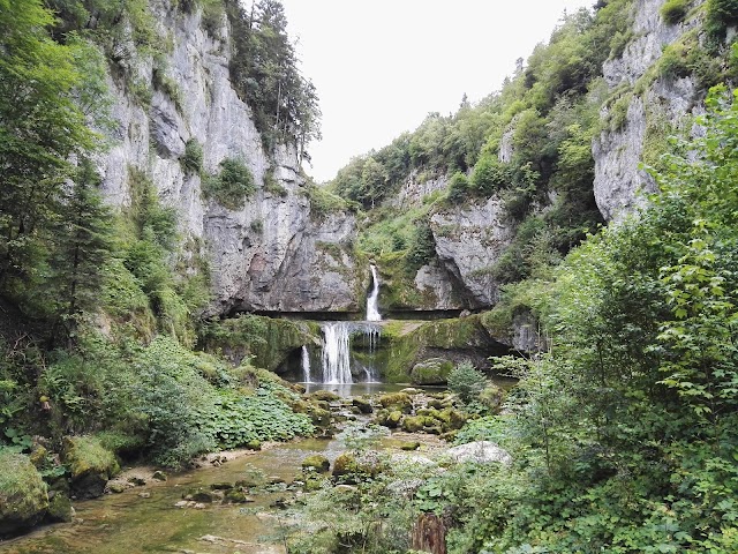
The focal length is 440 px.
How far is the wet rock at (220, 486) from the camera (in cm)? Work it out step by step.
Edge pixels: (209, 486), (233, 486)
Actual span: about 39.2 cm
Apparent span = 233 - 209 = 24 px
Depth = focal length * actual span / apparent span = 440 * 39.2 / 24 = 718.7 cm
